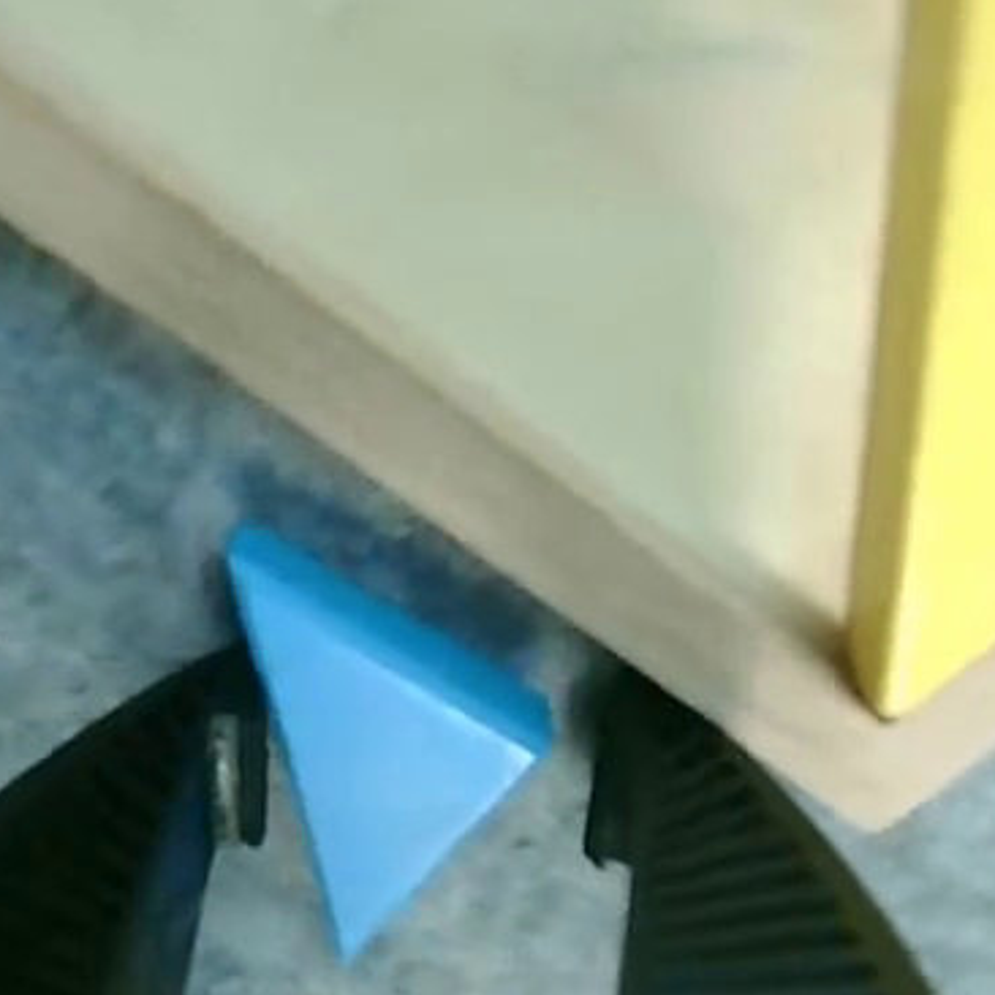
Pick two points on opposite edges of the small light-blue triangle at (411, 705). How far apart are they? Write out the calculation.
Physical size ≈ 2.2 cm
Opposite edges: (282, 745), (516, 674)
Size in pixels = √((516 - 282)² + (745 - 674)²) = 245 px
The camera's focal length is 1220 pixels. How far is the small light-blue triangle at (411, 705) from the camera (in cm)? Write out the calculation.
Depth = focal length × physical size / size in pixels = 1220 × 2.2 / 245 = 11.0 cm
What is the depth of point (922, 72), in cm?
8.4
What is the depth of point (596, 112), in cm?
8.8
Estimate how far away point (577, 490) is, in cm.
9.6
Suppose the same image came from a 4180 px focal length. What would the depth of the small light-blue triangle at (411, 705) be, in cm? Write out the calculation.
Depth = focal length × physical size / size in pixels = 4180 × 2.2 / 245 = 37.5 cm
